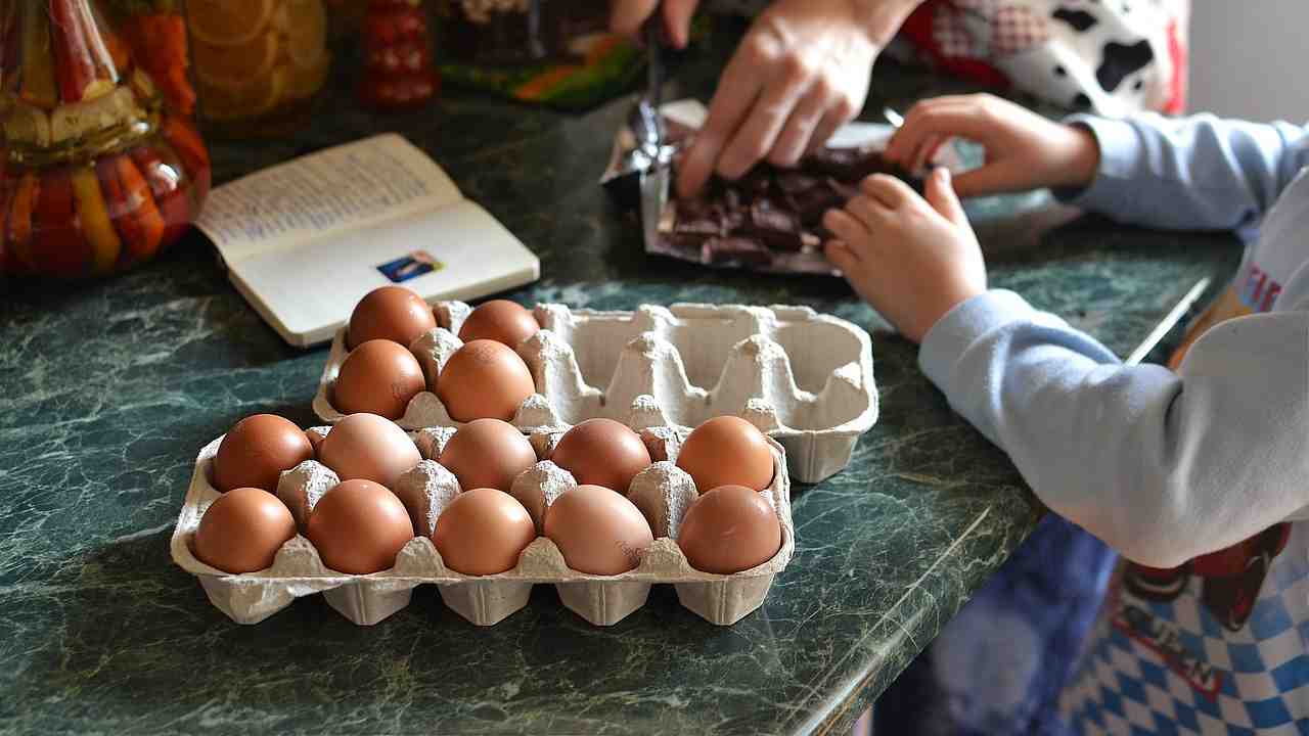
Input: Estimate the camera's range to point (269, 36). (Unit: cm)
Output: Roughly 114.2 cm.
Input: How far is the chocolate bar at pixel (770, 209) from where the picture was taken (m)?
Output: Somewhere near 1.076 m.
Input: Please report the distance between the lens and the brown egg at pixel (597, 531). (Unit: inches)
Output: Roughly 31.6 in.
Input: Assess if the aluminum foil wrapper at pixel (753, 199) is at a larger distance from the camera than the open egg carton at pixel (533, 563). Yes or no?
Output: Yes.
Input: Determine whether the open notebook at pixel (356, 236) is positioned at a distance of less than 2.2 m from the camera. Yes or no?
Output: Yes.
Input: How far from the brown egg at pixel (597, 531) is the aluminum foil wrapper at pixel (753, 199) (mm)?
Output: Best guess: 331 mm.
